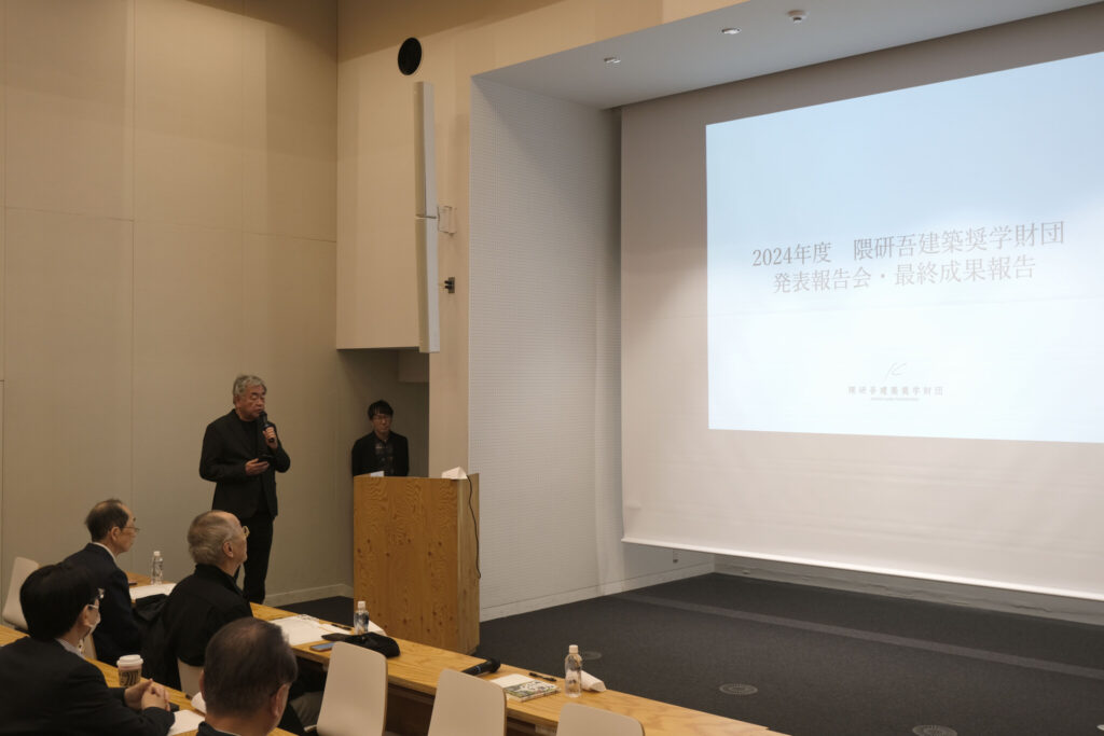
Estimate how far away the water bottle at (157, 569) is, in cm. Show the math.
Opposite edges: (157, 550), (156, 584)
True size: about 18.3 cm
Apparent size = sqrt((157 - 156)^2 + (584 - 550)^2) = 34 px
Focal length: about 1130 px
Distance = focal length * true size / apparent size = 1130 * 18.3 / 34 = 608.2 cm
